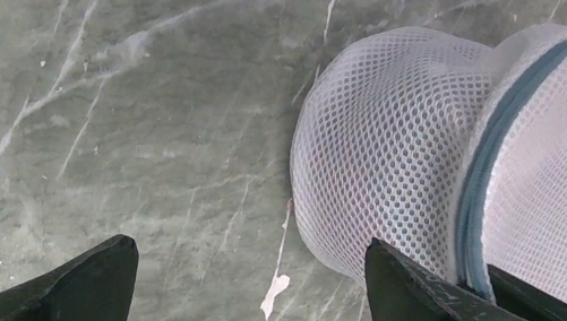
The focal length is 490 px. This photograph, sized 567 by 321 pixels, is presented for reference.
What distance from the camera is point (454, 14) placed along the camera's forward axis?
1.160 feet

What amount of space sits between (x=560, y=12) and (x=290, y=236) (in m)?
0.287

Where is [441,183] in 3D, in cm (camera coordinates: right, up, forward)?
(6.6, -1.0, 20.4)

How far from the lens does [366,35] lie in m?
0.323

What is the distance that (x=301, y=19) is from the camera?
0.985ft

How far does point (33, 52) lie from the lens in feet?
0.781

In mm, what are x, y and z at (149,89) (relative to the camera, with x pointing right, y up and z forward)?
(-73, 38, 267)

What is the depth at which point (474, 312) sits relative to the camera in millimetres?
88

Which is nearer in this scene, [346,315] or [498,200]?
[498,200]

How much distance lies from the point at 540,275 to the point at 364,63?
0.145 m

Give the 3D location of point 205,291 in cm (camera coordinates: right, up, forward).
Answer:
(-4.9, -8.3, 30.4)

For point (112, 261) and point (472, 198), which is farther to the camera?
point (472, 198)

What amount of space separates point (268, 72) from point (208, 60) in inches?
1.50

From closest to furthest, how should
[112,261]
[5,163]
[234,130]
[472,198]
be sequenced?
[112,261] → [472,198] → [5,163] → [234,130]

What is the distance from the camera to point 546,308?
0.176 metres

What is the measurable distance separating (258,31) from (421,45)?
0.093 meters

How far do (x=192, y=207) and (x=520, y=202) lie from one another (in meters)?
0.176

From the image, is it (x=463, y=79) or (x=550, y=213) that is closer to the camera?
(x=463, y=79)

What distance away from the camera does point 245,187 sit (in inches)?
11.94

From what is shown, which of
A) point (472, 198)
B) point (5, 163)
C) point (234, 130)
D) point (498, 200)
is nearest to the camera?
point (472, 198)

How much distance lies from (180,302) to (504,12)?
313mm

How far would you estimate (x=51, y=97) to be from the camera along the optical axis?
245mm

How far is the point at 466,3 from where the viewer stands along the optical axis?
357 mm
